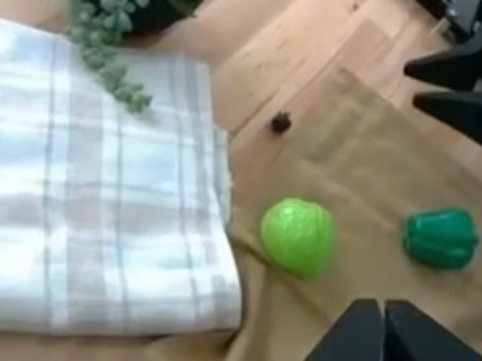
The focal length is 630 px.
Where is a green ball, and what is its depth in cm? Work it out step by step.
Location: (298, 224)
Edges: (298, 198), (298, 274)
Span in the image = 274 - 198 = 76 px
Actual span ≈ 4.9 cm
Depth = focal length × actual span / span in the image = 630 × 4.9 / 76 = 40.6 cm
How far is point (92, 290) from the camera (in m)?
0.331
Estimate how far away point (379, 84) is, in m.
0.583
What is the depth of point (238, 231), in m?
0.413
